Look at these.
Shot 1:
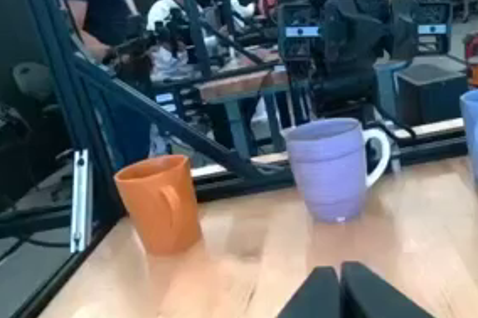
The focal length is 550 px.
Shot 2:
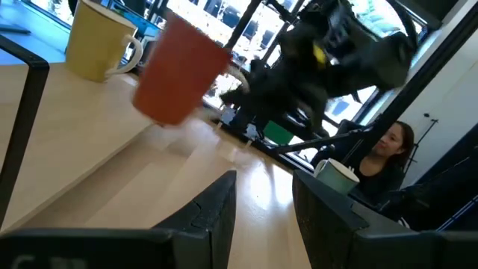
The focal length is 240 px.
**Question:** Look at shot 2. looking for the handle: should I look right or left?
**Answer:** Left

